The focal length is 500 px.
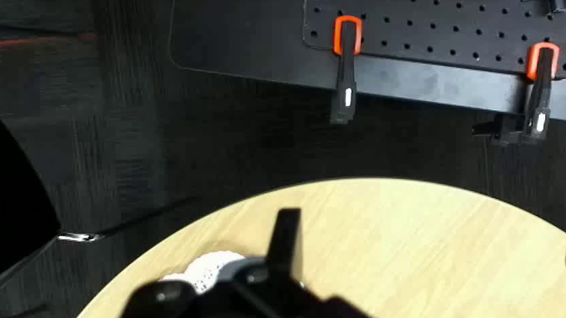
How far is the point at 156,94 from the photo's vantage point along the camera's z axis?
138.2cm

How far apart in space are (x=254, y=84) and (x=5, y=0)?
26.64 inches

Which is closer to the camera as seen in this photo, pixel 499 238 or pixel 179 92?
pixel 499 238

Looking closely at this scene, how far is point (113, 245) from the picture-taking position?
1.392 m

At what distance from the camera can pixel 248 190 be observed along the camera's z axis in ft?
4.499

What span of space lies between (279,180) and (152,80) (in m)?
0.432

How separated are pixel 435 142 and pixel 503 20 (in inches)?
32.26

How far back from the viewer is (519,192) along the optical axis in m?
1.310

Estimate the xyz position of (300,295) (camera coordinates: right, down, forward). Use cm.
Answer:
(0.4, 2.9, 10.5)

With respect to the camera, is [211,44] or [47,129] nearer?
[211,44]

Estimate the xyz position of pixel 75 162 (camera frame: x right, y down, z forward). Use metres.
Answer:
(-0.551, 0.010, 1.409)

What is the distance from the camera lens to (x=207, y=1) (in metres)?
0.559

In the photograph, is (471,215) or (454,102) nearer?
(454,102)

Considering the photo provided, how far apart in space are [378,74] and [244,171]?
2.804 ft

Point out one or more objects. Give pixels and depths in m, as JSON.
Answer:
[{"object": "white doily", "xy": [207, 269], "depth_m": 0.601}, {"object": "bench", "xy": [392, 210], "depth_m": 0.591}]

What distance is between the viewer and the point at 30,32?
136.3 centimetres

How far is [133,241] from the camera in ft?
4.560

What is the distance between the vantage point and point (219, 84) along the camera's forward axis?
1.365m
